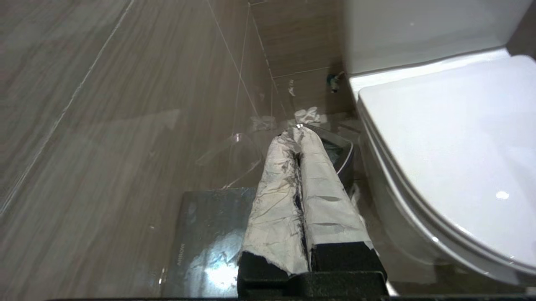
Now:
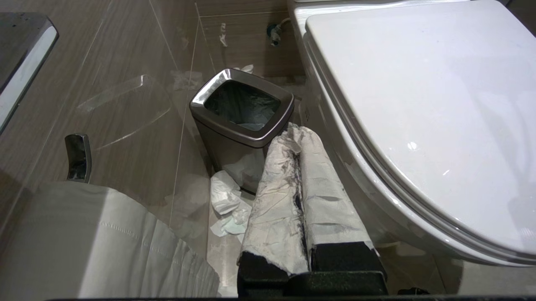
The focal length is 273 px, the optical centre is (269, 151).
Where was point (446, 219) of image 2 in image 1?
[467, 252]
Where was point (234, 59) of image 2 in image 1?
[300, 104]
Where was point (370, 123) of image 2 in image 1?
[409, 179]
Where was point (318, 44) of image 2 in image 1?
[367, 109]
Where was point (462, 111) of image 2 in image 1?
[484, 167]
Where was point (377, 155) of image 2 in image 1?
[415, 202]
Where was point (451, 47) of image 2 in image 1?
[480, 109]
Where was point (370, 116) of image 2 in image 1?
[409, 173]
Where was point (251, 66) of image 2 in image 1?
[315, 107]
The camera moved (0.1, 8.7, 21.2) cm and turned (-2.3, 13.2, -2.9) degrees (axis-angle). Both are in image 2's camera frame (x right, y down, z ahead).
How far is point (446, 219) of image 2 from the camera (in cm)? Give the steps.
In image 1: (467, 252)
Lens distortion: small
With the camera's turn undone = (467, 252) rotated by (2.3, -13.2, 2.9) degrees = (378, 236)
Parallax in x = 378 - 446 = -68 px
Pixels from centre = 378 - 269 = 109 px
Depth = (focal length × move right - pixels from centre × move ahead) / parallax = (273 × 0.1 - 109 × 21.2) / (-68) = (27.3 - 2310.8) / (-68) = -2283.5 / (-68) = 33.6 cm
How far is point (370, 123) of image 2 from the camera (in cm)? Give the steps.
In image 1: (409, 179)
Lens distortion: small
With the camera's turn undone = (409, 179) rotated by (2.3, -13.2, 2.9) degrees = (335, 171)
Parallax in y = 171 - 123 = 48 px
Pixels from centre = 171 - 151 = 20 px
Depth = (focal length × move down - pixels from centre × move ahead) / parallax = (273 × 8.7 - 20 × 21.2) / 48 = (2375.1 - 424) / 48 = 1951.1 / 48 = 40.6 cm
